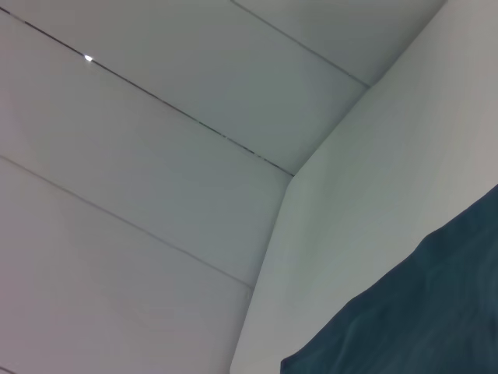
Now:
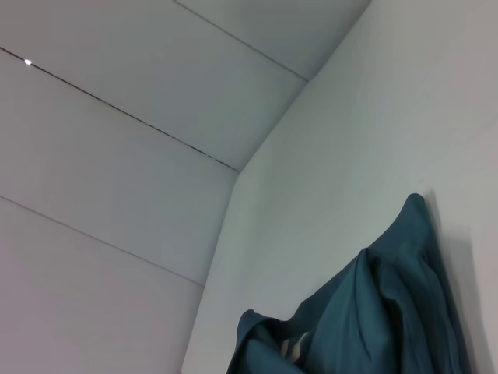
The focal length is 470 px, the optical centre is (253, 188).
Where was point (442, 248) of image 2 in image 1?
out of view
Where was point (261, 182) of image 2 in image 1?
[316, 188]
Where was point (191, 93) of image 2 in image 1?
[249, 95]
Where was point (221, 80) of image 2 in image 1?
[279, 84]
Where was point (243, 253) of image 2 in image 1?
[295, 258]
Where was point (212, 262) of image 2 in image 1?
[262, 264]
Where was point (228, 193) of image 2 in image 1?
[280, 196]
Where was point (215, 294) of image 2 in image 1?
[265, 297]
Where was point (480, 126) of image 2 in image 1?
out of view
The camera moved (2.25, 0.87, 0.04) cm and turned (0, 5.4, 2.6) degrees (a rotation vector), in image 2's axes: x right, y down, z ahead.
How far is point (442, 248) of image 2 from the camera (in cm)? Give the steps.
Match in image 1: out of view, so can't triangulate
Depth by eye ≈ 39.2 cm
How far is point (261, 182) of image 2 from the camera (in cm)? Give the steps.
Match in image 1: (316, 188)
Lens distortion: small
Corrected for the turn = (316, 188) rotated by (0, -5.4, -2.6) degrees = (271, 186)
Disparity in x = 271 - 261 = 10 px
Pixels from centre = 271 - 253 = 18 px
Depth = (focal length * move right - pixels from centre * move ahead) / disparity = (470 * 2.25 - 18 * 0.04) / 10 = (1057.5 - 0.72) / 10 = 1056.78 / 10 = 105.7 cm
